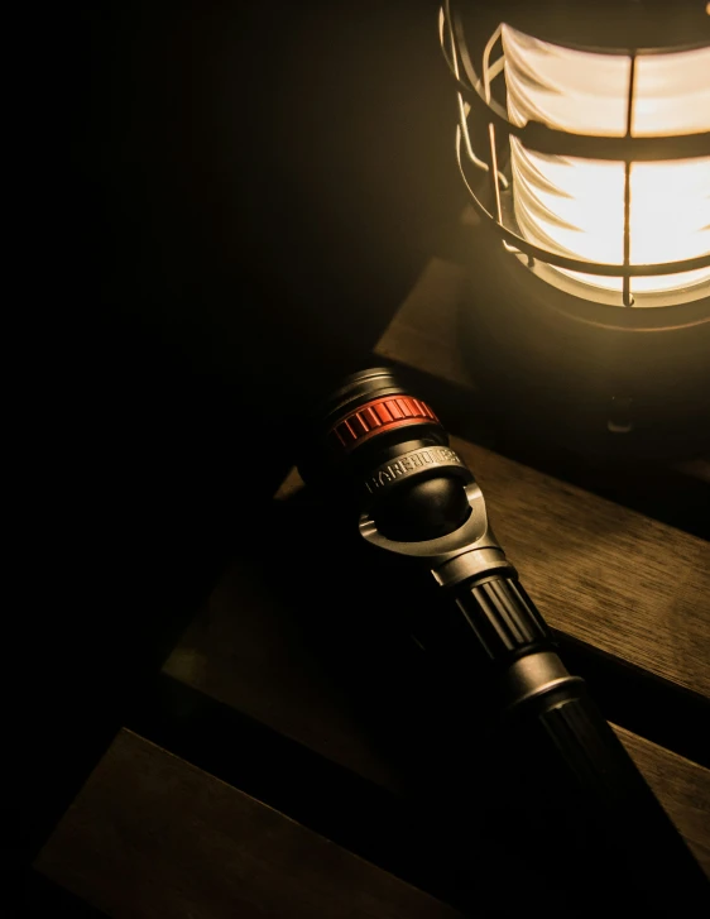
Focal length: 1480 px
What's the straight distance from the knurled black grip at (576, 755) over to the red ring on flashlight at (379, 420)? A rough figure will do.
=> Around 13 centimetres
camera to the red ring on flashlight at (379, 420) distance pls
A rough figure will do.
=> Around 52 centimetres
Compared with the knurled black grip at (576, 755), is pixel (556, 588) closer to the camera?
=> No
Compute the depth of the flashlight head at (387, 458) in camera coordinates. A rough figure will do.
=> Around 52 centimetres
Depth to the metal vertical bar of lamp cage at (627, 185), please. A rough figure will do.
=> Around 49 centimetres
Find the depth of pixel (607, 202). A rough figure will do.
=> Around 52 centimetres
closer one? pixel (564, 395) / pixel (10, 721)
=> Pixel (564, 395)
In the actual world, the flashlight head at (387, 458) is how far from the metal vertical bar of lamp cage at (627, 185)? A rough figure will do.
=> Around 12 centimetres
